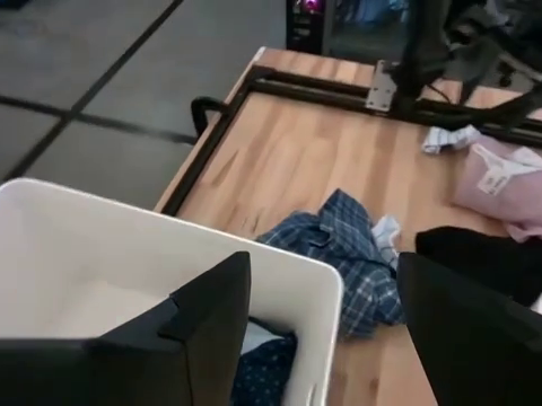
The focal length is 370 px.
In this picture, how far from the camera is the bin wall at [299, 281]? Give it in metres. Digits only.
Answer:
0.406
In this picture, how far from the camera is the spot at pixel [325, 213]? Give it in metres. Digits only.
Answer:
0.559
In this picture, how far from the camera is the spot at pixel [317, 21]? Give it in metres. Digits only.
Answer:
2.191
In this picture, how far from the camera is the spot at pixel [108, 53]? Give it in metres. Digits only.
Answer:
2.616
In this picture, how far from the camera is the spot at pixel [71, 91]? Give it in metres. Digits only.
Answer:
2.380
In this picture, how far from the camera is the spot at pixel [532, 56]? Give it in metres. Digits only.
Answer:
0.405
